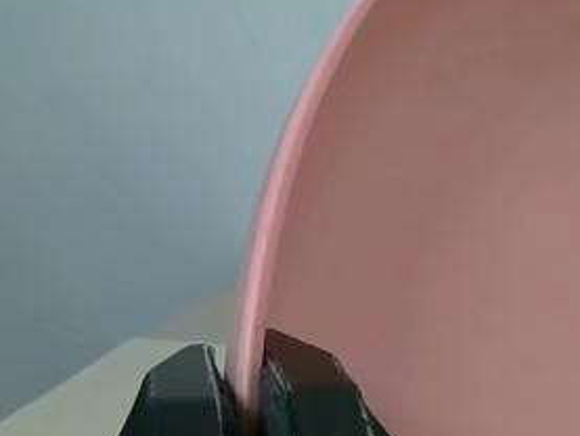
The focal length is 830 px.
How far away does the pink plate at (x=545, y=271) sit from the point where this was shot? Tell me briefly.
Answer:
About 5.8 inches.
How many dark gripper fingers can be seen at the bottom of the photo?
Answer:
Two fingers.
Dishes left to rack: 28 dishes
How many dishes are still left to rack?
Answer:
There are 28 dishes left to rack.
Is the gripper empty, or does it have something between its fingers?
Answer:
The gripper is not empty; the rim of a dish-like object is between its fingers.
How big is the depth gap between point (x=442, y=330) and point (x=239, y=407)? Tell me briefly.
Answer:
Something like 1.9 inches.
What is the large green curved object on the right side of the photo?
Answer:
The large curved object on the right is pink, not green, and it looks like a plate or bowl.
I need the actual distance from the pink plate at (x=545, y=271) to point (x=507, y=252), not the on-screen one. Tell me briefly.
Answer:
Around 0.3 inches, point to point.
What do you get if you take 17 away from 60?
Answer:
Taking 17 away from 60 leaves 43.
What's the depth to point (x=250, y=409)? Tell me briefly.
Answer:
Approximately 3.2 inches.
